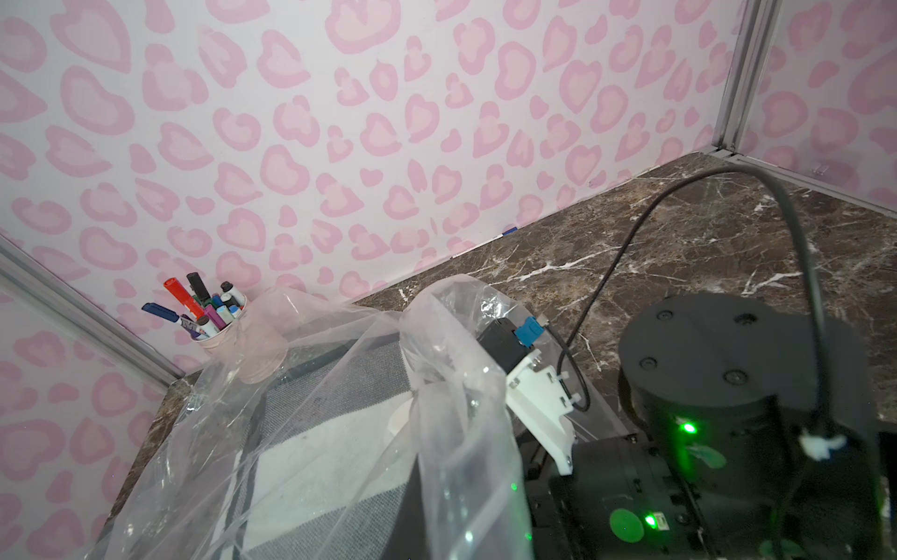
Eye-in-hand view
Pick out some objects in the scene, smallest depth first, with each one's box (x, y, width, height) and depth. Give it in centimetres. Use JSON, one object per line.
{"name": "red marker", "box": [164, 278, 41, 41], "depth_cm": 42.0}
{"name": "black marker", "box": [187, 272, 24, 35], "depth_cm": 48.0}

